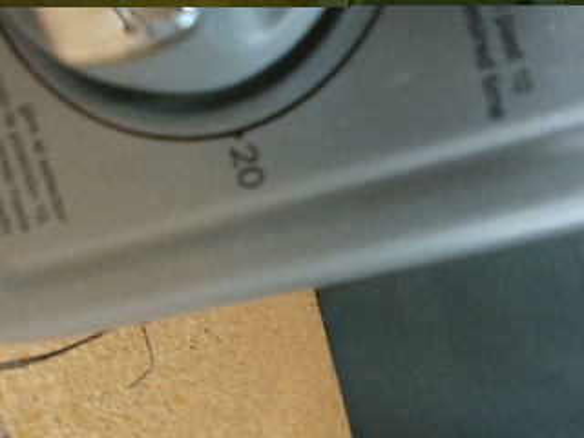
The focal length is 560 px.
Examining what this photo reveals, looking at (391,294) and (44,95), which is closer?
(44,95)

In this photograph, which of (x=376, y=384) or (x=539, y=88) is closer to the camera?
(x=539, y=88)

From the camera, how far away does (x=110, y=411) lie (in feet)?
0.650

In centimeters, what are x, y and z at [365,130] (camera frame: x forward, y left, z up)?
(5.2, -0.6, 0.8)

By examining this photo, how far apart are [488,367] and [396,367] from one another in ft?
0.221

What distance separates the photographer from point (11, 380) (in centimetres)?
16.2

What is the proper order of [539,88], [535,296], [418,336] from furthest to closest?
1. [418,336]
2. [535,296]
3. [539,88]

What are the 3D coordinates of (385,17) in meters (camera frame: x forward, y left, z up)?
(0.051, -0.008, 0.018)

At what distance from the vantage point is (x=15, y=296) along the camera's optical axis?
0.206 feet

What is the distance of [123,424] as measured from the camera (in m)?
0.203

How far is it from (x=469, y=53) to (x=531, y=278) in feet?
1.243

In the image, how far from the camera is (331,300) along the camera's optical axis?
443 millimetres

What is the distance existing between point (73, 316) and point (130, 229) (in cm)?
1.3

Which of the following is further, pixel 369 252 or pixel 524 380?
pixel 524 380

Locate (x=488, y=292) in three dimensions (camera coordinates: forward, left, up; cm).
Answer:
(40.6, -13.6, -5.5)

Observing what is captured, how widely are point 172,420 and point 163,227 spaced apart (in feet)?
0.645

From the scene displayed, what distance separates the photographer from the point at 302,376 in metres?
0.380

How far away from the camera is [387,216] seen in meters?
0.053

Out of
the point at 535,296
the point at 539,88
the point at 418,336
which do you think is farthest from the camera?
the point at 418,336

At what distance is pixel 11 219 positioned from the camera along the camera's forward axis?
61mm

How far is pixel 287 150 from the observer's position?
0.177 feet

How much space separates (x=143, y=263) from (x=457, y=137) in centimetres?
3.4

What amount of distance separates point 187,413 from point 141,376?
0.035 meters
